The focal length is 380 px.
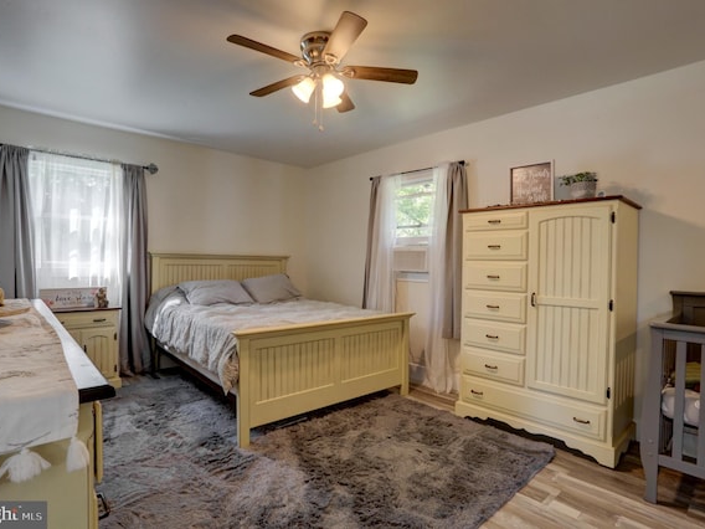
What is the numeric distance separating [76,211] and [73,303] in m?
0.86

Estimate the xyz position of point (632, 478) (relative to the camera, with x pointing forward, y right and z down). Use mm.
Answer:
(2128, 1585, 1212)

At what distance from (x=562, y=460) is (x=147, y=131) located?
14.8ft

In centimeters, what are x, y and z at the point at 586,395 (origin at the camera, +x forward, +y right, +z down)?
(234, 146, 81)

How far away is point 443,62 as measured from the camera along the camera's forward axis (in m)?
2.41

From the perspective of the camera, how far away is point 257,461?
226cm

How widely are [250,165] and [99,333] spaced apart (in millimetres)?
2473

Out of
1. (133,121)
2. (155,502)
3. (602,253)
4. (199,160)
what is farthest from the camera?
(199,160)

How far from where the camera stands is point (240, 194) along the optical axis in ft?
15.4

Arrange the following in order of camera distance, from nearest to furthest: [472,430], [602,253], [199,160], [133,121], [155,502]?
[155,502] < [602,253] < [472,430] < [133,121] < [199,160]

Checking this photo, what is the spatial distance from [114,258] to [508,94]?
388cm

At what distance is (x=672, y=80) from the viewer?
244cm

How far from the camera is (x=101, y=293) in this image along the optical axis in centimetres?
363

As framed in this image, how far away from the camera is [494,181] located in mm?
3327

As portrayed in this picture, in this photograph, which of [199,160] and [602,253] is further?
[199,160]

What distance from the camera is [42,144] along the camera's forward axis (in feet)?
11.4

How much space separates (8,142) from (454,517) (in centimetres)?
438

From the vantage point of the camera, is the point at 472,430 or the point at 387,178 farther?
the point at 387,178

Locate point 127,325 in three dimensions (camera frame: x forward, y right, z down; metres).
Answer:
(3.85, -2.25, 0.61)

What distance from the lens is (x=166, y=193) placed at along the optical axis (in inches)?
164

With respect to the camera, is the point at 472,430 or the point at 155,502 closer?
the point at 155,502

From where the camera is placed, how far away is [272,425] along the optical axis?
2.77 metres

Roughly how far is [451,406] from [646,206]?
2.07 meters
